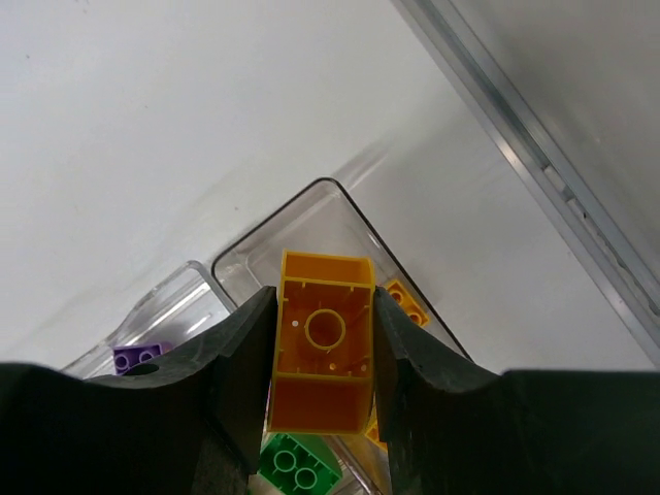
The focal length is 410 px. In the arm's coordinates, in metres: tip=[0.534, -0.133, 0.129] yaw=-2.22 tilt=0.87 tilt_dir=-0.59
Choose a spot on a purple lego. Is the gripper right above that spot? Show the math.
Purple lego: pixel (129, 356)
Going straight down, the gripper lands at: (323, 296)
Error right in the picture: about -0.128 m
Error up in the picture: about -0.050 m
Picture right, in the arm's axes = (cos(yaw), sin(yaw)) = (cos(-2.22), sin(-2.22)) = (-0.605, -0.797)
Picture up, in the arm's axes = (-sin(yaw), cos(yaw)) = (0.797, -0.605)
Move = error right * picture right + error up * picture up = -0.128 * (-0.605, -0.797) + (-0.050) * (0.797, -0.605) = (0.038, 0.132) m
Target = tip + move = (0.534, -0.133) + (0.038, 0.132) = (0.572, -0.001) m
Length of the move = sqrt(0.038^2 + 0.132^2) = 0.137 m
Lined up (within 0.02 m)? 0.137 >= 0.02, so no
